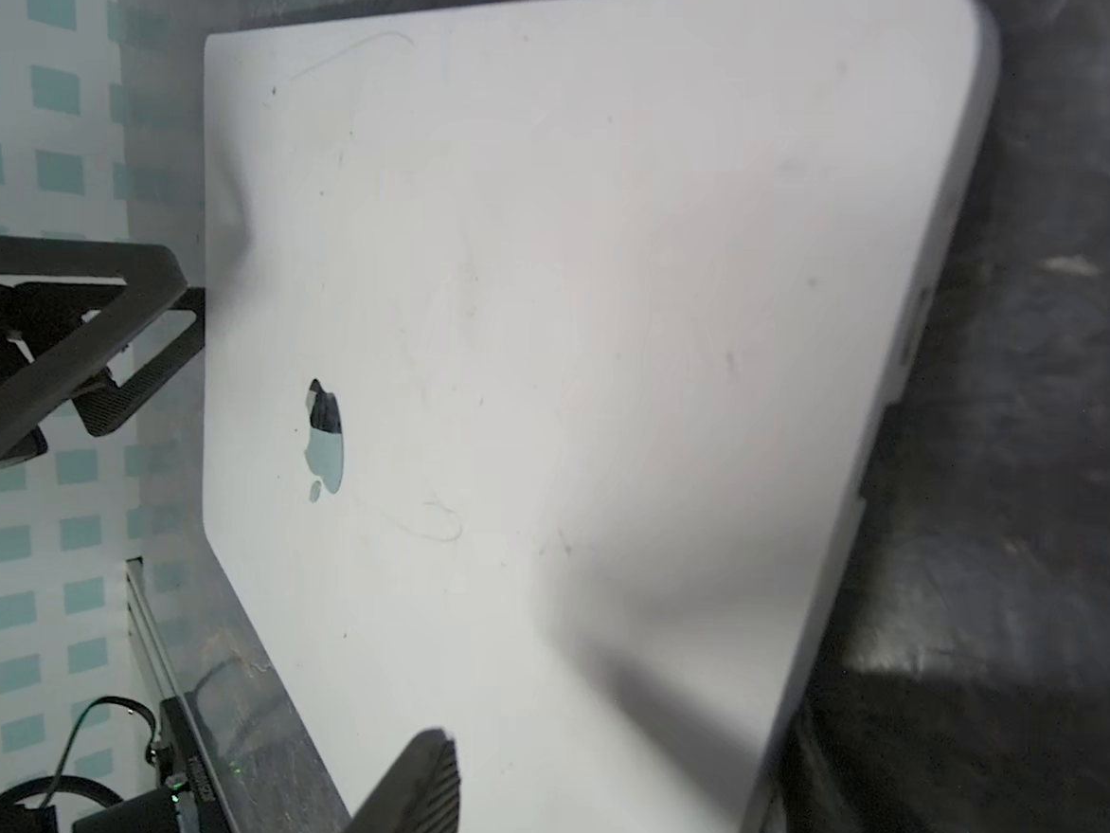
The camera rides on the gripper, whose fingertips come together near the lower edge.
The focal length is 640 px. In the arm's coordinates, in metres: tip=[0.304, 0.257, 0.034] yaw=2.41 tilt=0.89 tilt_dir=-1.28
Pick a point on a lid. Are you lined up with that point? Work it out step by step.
Lid: at (599, 311)
Spot straight below the gripper: (677, 743)
Error right in the image ≈ -0.010 m
Error up in the image ≈ 0.066 m
Image right, in the arm's axes = (cos(yaw), sin(yaw)) = (cos(2.41), sin(2.41)) = (-0.744, 0.668)
Image up, in the arm's axes = (-sin(yaw), cos(yaw)) = (-0.668, -0.744)
Move = error right × image right + error up × image up = -0.010 × (-0.744, 0.668) + 0.066 × (-0.668, -0.744) = (-0.037, -0.056) m
Target = tip + move = (0.304, 0.257) + (-0.037, -0.056) = (0.267, 0.201) m
Length of the move = √((-0.037)² + (-0.056)²) = 0.067 m
Lined up (within 0.02 m)? 0.067 ≥ 0.02, so no
